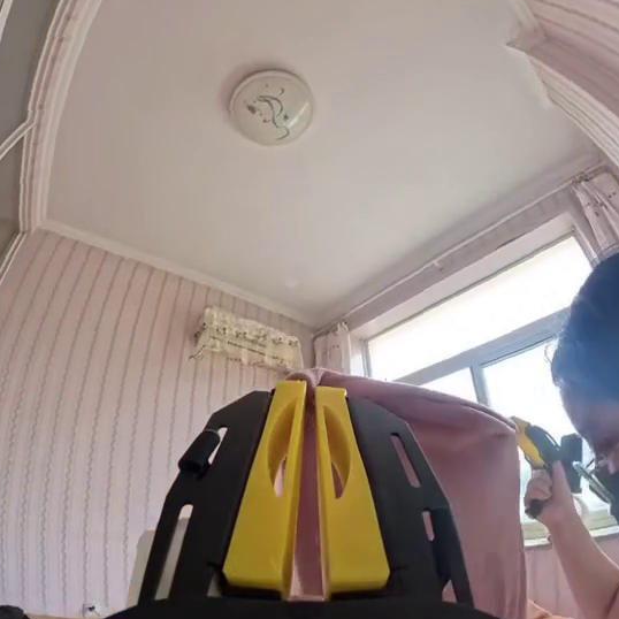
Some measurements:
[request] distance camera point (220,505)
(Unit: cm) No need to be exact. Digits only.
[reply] 6
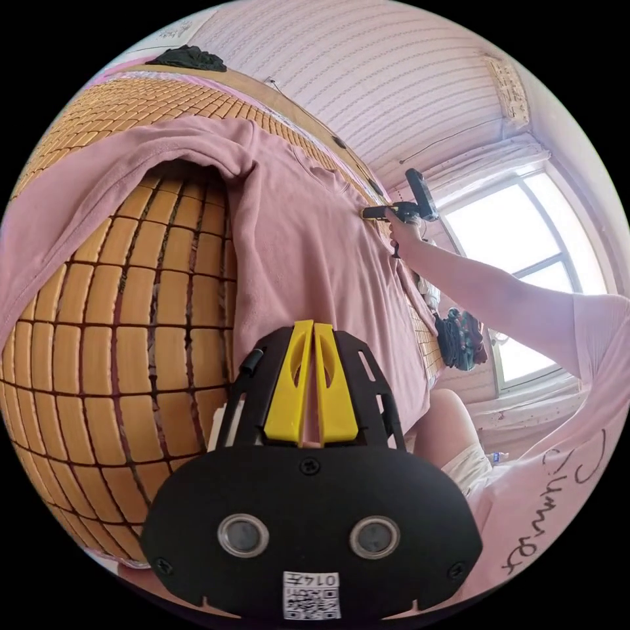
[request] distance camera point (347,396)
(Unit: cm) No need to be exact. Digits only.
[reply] 7
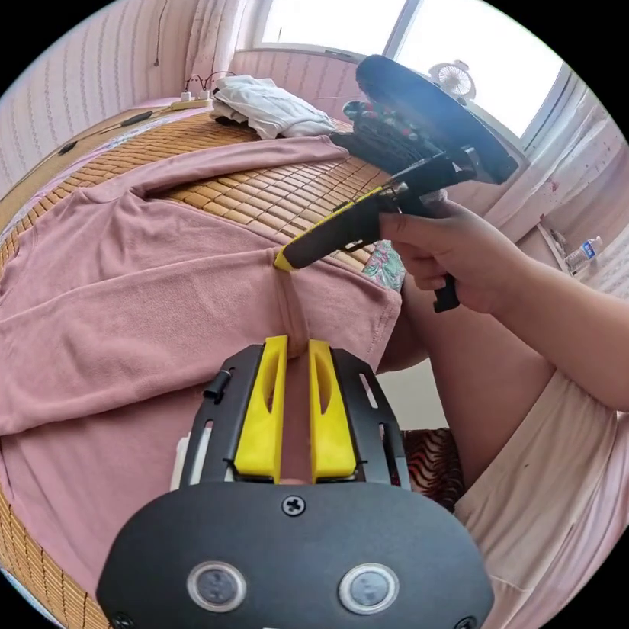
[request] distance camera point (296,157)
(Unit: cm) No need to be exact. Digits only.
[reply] 43
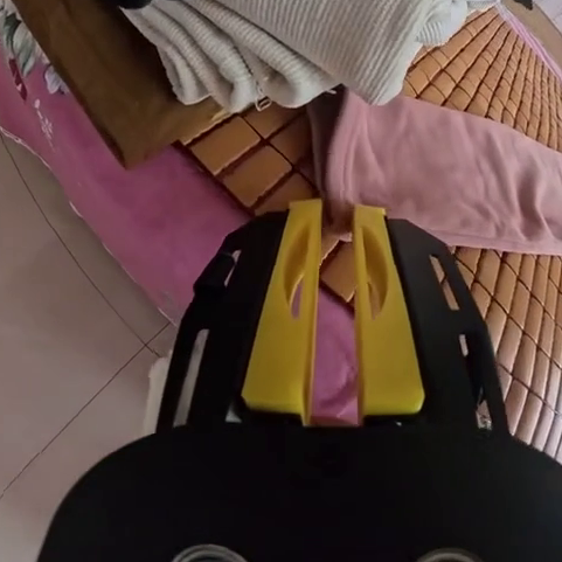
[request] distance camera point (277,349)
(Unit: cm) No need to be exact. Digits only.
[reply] 8
